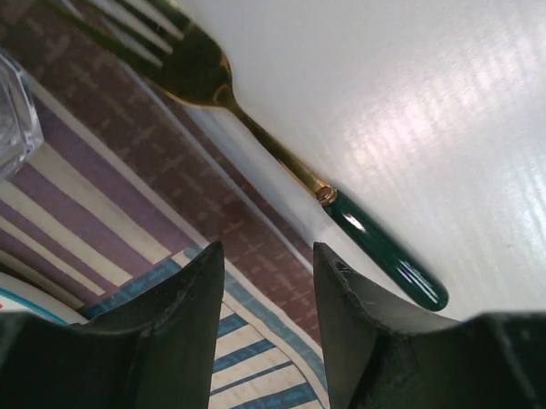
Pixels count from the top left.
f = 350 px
<question>Tell me whether the point at (228, 188) is closer to the camera than the point at (97, 286). Answer yes or no.</question>
<answer>yes</answer>
<question>What is the distance between the camera and the fork at (279, 153)?</question>
<answer>133 millimeters</answer>
<question>Tell me which of the point at (307, 247) and the point at (366, 115) is more distant from the lens.</question>
<answer>the point at (307, 247)</answer>
<question>Depth of the point at (94, 117) from the viewer?</question>
<answer>125 millimeters</answer>
<question>How far is the point at (27, 112) from me, looking through this camera?</question>
<answer>121 millimeters</answer>
<question>From this vantage point, how far off is the point at (22, 8)?</question>
<answer>106 millimeters</answer>
